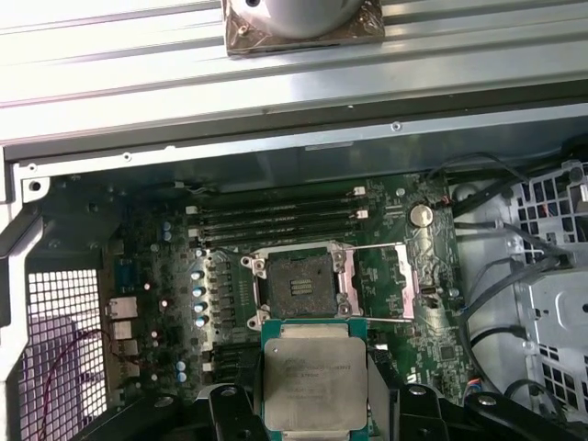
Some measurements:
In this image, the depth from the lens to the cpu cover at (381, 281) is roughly 32.5 cm.
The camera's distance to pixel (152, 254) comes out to 33.1 cm.
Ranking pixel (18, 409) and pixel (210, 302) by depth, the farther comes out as pixel (210, 302).
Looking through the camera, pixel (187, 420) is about 10.5 cm away.
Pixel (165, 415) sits 10.0 cm from the camera.
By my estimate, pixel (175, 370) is 31.9 cm from the camera.
